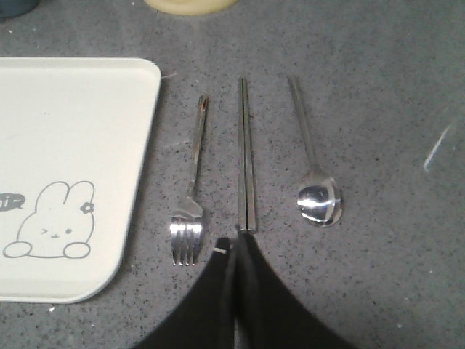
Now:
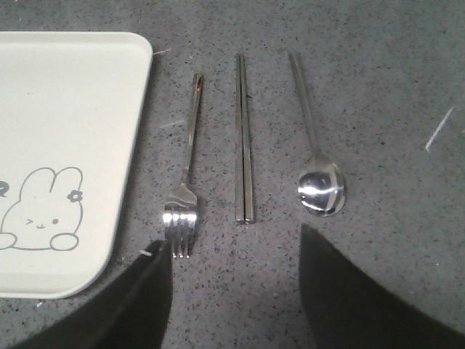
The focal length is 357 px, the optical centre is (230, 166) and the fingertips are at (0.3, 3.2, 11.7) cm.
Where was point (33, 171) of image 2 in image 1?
[48, 185]
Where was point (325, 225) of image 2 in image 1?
[323, 235]
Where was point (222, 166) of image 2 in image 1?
[226, 180]
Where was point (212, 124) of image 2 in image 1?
[216, 142]
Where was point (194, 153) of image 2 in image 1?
[199, 168]
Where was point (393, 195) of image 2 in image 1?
[387, 208]
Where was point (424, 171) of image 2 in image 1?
[417, 185]
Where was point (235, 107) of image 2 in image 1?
[238, 126]
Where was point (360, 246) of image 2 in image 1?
[357, 254]
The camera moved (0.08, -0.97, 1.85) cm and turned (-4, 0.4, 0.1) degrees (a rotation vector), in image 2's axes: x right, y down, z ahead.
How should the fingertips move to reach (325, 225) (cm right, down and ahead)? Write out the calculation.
In image 1: (323, 235)
Lens distortion: small
With the camera's turn undone = (323, 235) rotated by (4, -0.4, -0.1) degrees = (319, 209)
Disparity in y = 209 − 225 = -16 px
Pixels from centre = 209 − 166 = 43 px
Depth = (focal length × move down − pixels from centre × move ahead) / disparity = (357 × (-0.97) − 43 × 1.85) / (-16) = (-346.29 − 79.55) / (-16) = -425.84 / (-16) = 26.6 cm
Right of the camera = (x − centre x) × depth / focal length = (325 − 230) × 26.6 / 357 = 7.1 cm
Down from the camera = (y − centre y) × depth / focal length = (225 − 166) × 26.6 / 357 = 4.4 cm
From the fingertips = (right, down, depth) − fingertips = (7.1, 4.4, 26.6) − (0.3, 3.2, 11.7) = (6.8, 1.2, 14.9) cm
Between the fingers? no
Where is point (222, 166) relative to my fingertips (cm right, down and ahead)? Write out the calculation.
In image 1: (226, 180)
Lens distortion: small
With the camera's turn undone = (226, 180) rotated by (4, -0.4, -0.1) degrees = (224, 155)
Disparity in y = 155 − 166 = -11 px
Pixels from centre = 155 − 166 = -11 px
Depth = (focal length × move down − pixels from centre × move ahead) / disparity = (357 × (-0.97) − (-11) × 1.85) / (-11) = (-346.29 − (-20.35)) / (-11) = -325.94 / (-11) = 29.6 cm
Right of the camera = (x − centre x) × depth / focal length = (222 − 230) × 29.6 / 357 = -0.7 cm
Down from the camera = (y − centre y) × depth / focal length = (166 − 166) × 29.6 / 357 = 0.0 cm
From the fingertips = (right, down, depth) − fingertips = (-0.7, 0.0, 29.6) − (0.3, 3.2, 11.7) = (-1.0, -3.2, 17.9) cm
Between the fingers? no
